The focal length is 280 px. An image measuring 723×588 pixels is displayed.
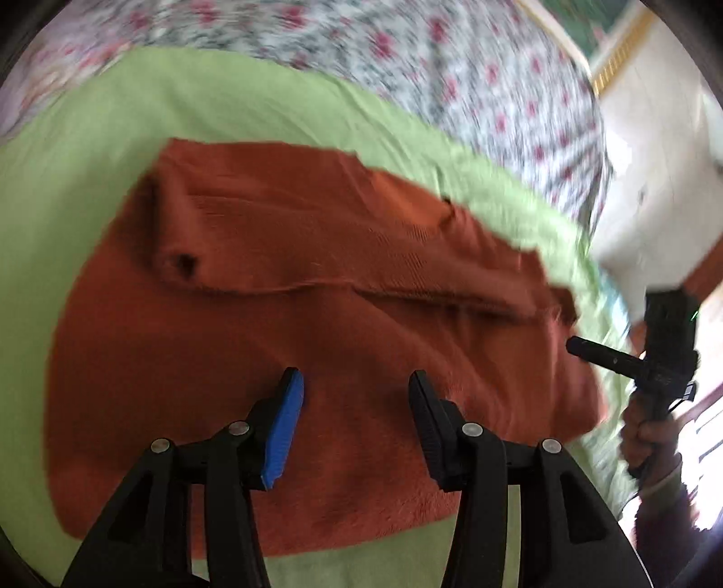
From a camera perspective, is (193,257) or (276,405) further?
(193,257)

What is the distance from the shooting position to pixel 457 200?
34.1cm

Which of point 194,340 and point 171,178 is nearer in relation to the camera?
point 194,340

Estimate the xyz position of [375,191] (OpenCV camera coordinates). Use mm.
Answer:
(17, -101, 233)

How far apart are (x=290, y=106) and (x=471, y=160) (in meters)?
0.333

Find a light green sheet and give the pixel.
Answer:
(91, 149)

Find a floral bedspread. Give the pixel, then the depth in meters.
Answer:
(429, 68), 0.327 meters

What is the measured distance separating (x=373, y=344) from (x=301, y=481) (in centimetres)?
7.5

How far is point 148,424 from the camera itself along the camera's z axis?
0.283 ft

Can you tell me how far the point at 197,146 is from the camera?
6.52 inches

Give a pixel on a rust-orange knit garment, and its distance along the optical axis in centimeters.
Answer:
(316, 290), 14.8 centimeters

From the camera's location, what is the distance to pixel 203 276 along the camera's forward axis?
0.123 m

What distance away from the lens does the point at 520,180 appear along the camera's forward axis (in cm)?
51.8

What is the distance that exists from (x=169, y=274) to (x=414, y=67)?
464mm

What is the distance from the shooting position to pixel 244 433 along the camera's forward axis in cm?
7.3

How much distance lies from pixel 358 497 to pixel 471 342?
13.7cm

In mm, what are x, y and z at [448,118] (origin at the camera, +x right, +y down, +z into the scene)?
(169, -342, 411)

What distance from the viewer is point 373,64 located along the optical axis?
0.318 meters

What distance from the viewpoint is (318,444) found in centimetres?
11.1

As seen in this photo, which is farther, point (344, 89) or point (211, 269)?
point (344, 89)
